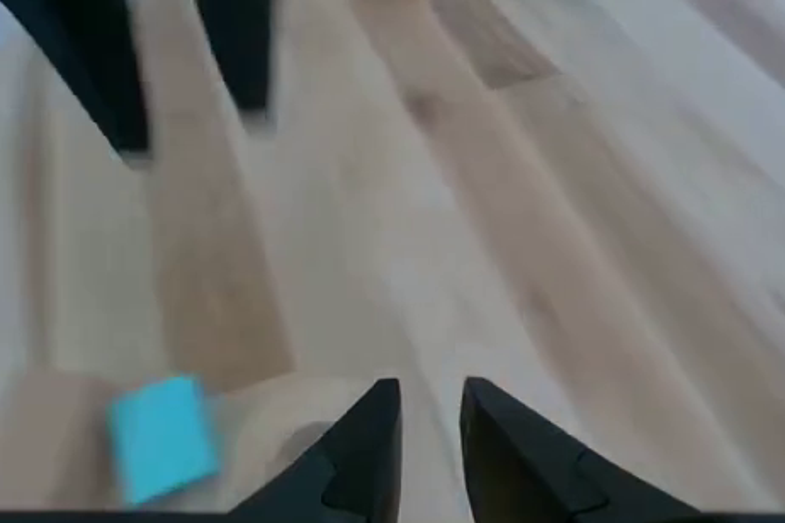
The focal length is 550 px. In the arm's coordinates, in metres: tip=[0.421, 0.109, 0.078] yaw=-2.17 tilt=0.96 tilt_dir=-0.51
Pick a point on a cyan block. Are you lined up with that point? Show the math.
Cyan block: at (160, 418)
Spot straight below the gripper: (445, 498)
Gap right in the picture ≈ -0.087 m
Gap up in the picture ≈ 0.021 m
Picture right, in the arm's axes = (cos(yaw), sin(yaw)) = (cos(-2.17), sin(-2.17)) = (-0.564, -0.826)
Picture up, in the arm's axes = (-sin(yaw), cos(yaw)) = (0.826, -0.564)
Move = gap right × picture right + gap up × picture up = -0.087 × (-0.564, -0.826) + 0.021 × (0.826, -0.564) = (0.066, 0.060) m
New position = tip + move = (0.421, 0.109) + (0.066, 0.060) = (0.487, 0.169) m
Distance to move = √(0.066² + 0.060²) = 0.089 m
Lined up (within 0.02 m)? 0.089 ≥ 0.02, so no
